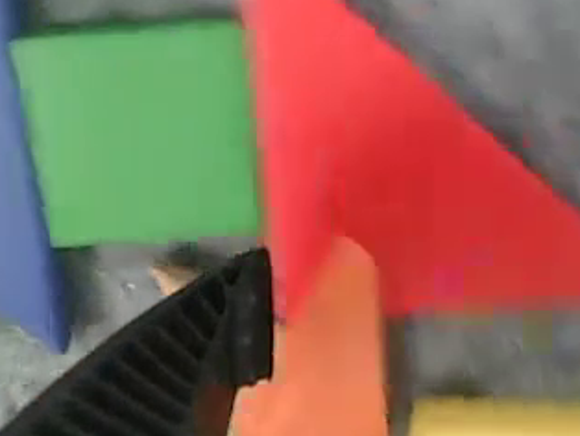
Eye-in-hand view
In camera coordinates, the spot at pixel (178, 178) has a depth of 13.9 cm.
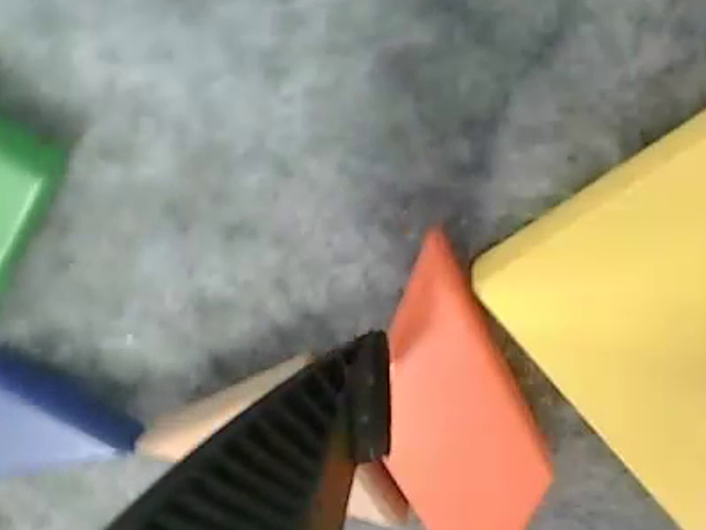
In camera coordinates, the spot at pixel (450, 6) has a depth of 10.8 cm.
